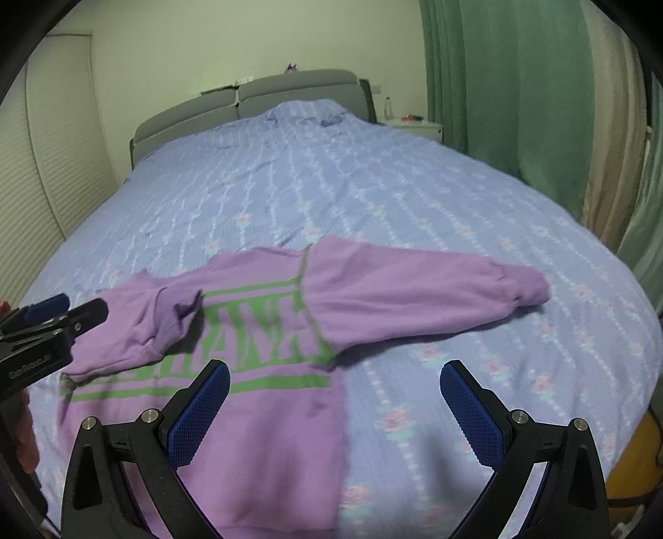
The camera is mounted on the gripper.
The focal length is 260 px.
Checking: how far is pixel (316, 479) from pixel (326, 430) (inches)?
1.6 inches
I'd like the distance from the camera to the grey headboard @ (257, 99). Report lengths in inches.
53.3 inches
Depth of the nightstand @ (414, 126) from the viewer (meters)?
1.677 meters
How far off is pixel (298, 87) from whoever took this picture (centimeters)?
137.3 centimeters
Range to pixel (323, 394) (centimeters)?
19.5 centimeters
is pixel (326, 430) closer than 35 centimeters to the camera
yes
